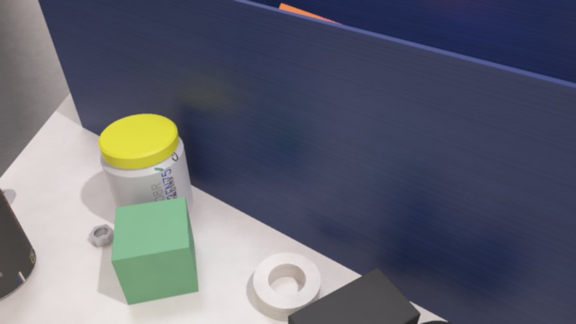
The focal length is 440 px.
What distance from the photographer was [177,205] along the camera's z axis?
0.383 meters

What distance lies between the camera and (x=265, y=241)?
16.84 inches

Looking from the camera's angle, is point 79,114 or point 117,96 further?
point 79,114

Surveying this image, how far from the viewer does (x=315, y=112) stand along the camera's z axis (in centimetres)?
32.7

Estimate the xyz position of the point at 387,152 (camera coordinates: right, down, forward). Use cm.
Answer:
(6.9, -0.6, 30.7)

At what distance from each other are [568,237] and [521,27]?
0.410m

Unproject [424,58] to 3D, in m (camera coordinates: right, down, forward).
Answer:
(0.079, -0.060, 0.255)

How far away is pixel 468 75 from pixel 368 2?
48.1 centimetres

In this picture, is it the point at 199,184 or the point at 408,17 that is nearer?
the point at 199,184

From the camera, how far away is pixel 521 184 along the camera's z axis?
0.261 metres

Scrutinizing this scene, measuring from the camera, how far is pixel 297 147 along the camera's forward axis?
0.358 m

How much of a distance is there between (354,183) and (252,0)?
528 mm

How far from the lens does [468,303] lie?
1.105 ft

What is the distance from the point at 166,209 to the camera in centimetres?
37.9

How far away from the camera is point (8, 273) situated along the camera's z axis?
0.368 meters

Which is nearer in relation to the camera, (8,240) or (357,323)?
(357,323)

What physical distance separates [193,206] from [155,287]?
0.115m
